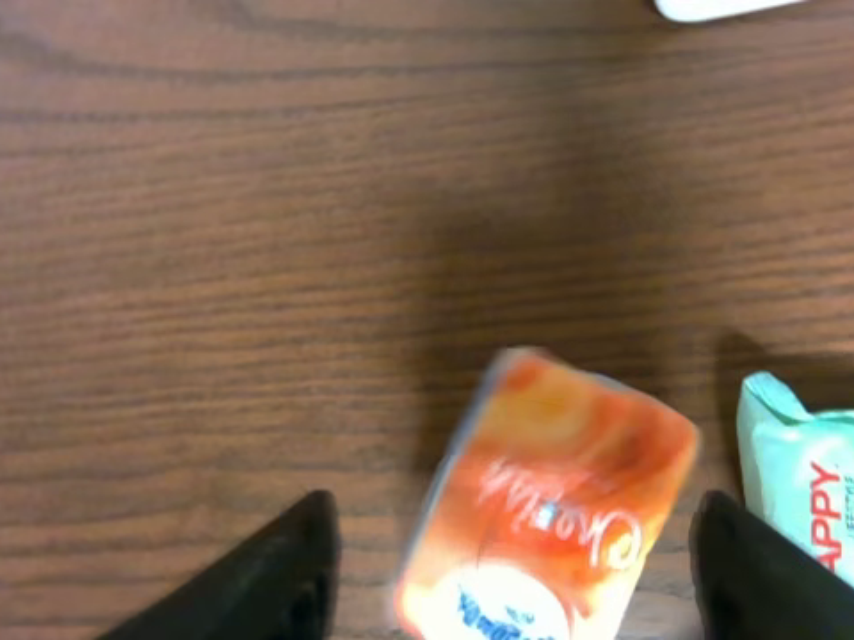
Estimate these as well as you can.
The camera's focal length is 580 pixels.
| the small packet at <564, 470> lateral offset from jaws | Right by 13 millimetres. |
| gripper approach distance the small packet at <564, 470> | 34 millimetres. |
